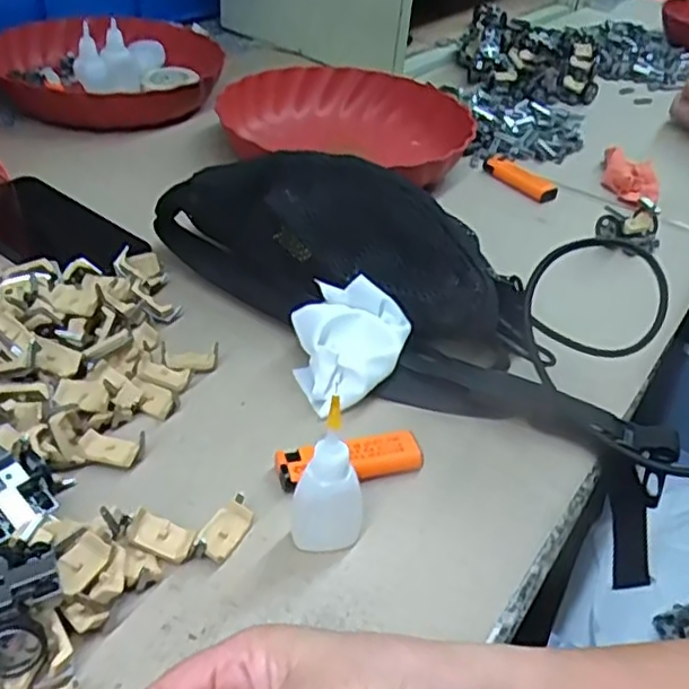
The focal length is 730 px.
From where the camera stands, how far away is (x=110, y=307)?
0.469m

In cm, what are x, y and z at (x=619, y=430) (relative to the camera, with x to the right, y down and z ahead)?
(16.4, 5.1, 43.4)

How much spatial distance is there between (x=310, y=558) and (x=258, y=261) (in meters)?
0.222

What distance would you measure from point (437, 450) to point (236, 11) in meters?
0.857

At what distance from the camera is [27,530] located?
0.330 metres

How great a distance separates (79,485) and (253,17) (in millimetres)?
849

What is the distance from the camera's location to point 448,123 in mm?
750

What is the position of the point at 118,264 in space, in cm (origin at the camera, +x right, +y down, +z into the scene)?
(-16.3, -5.7, 52.6)

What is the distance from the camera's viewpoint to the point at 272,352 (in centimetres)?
48.5

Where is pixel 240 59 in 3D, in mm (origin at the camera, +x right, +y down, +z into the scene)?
(-149, -406, 1038)

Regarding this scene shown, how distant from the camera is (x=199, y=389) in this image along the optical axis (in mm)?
457

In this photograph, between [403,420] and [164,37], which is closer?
[403,420]

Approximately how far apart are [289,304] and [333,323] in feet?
0.184

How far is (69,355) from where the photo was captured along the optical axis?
448 millimetres

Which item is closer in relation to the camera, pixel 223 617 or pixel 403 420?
pixel 223 617

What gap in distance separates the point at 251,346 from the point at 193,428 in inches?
3.36

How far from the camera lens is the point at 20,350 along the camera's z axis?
41.8 centimetres

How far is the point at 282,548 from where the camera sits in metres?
0.366

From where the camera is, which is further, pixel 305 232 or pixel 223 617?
pixel 305 232

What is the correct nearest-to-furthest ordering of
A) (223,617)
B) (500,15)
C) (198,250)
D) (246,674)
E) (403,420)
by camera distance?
(246,674) < (223,617) < (403,420) < (198,250) < (500,15)

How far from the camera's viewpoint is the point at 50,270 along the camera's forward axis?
0.479 m

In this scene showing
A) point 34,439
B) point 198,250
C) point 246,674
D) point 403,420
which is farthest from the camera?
point 198,250

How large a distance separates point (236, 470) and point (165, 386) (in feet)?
0.244
